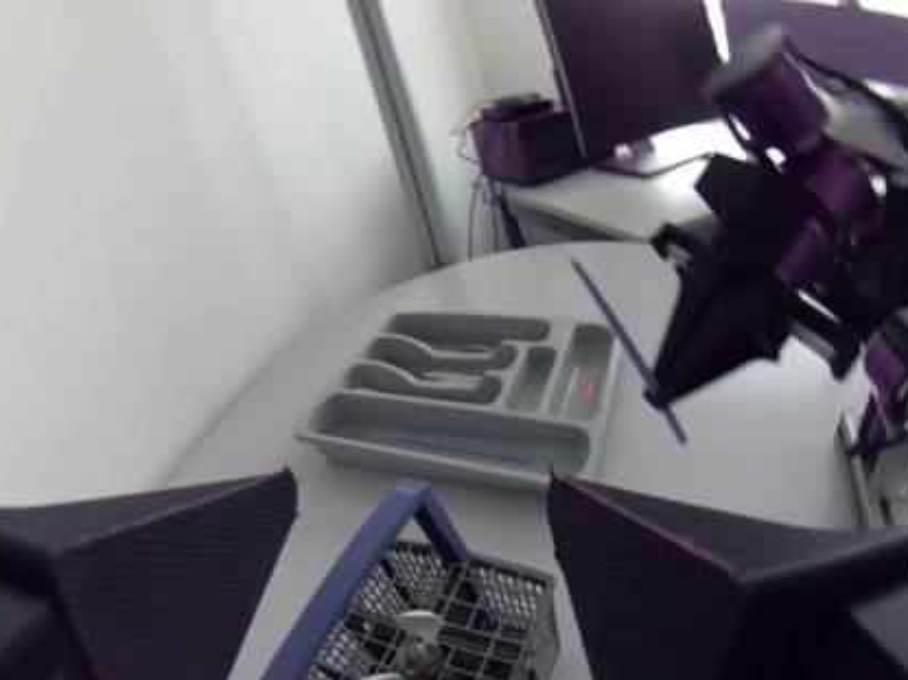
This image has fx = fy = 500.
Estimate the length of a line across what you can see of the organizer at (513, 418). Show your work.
Real size ≈ 36.0 cm
Edges: (335, 381), (606, 411)
Size in the image = √((606 - 335)² + (411 - 381)²) = 273 px
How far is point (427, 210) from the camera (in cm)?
98.4
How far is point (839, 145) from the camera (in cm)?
20.5
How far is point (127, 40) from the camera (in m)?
0.55
